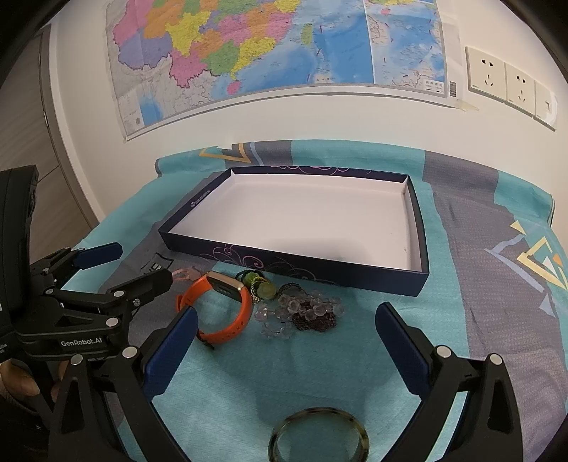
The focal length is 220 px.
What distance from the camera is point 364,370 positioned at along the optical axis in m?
0.13

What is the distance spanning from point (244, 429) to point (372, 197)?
0.30 m

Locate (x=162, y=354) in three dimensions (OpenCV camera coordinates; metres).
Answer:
(-0.047, 0.042, 0.067)

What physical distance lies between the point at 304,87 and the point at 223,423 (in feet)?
1.54

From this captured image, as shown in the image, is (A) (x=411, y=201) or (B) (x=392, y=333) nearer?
(B) (x=392, y=333)

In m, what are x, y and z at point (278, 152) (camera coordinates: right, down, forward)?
(-0.012, -0.186, 0.408)

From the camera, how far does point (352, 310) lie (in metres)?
0.17

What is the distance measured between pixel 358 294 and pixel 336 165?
28.0 centimetres

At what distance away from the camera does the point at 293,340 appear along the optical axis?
0.511 feet

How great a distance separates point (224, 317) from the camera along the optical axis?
0.587ft

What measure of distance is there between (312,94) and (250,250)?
31.8 centimetres

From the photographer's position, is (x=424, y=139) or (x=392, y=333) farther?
(x=424, y=139)

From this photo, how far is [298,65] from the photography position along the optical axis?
293mm

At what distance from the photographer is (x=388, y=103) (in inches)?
11.23

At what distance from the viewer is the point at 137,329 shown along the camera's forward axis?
0.569 ft

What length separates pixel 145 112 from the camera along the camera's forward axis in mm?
457

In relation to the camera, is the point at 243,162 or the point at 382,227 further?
the point at 243,162
